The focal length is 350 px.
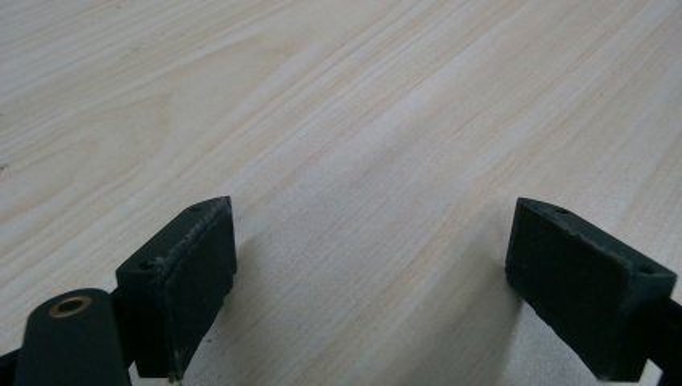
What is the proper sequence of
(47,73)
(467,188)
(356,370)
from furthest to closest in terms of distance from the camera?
(47,73), (467,188), (356,370)

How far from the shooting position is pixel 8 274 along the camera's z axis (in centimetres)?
10.8

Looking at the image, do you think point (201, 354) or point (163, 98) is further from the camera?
point (163, 98)

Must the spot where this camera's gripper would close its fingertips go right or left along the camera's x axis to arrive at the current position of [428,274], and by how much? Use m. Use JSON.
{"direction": "right", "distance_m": 0.017}

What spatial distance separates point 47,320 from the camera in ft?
0.182

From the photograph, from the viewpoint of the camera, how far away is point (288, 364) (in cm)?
9.7

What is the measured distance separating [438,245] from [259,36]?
118mm

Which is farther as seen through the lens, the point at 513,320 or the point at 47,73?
the point at 47,73

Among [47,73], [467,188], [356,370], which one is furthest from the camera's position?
[47,73]

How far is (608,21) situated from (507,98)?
0.239 ft

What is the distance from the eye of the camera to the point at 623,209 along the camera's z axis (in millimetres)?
117

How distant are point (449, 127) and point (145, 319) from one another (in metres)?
0.114

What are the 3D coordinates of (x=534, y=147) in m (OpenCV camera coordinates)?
(0.072, -0.017, 0.129)

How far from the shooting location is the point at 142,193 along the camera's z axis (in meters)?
0.120

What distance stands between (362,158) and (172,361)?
0.280ft

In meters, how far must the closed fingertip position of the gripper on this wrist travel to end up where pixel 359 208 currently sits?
0.006

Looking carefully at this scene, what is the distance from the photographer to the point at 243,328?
10.1 centimetres

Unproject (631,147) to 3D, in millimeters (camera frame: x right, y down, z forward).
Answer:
(108, -17, 129)

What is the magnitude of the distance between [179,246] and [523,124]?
0.414 ft

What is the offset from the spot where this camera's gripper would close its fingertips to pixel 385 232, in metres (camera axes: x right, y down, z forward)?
(0.005, 0.005, 0.001)

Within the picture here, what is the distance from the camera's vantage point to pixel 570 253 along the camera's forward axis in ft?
0.220

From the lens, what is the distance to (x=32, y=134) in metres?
0.132

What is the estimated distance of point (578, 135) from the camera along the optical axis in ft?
0.430

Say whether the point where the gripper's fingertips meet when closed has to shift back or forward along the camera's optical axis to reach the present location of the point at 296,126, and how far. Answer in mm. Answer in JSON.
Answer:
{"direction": "forward", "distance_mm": 19}

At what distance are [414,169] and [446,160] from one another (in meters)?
0.013

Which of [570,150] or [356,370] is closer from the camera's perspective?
[356,370]

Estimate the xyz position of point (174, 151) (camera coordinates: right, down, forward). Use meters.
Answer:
(-0.061, -0.015, 0.128)
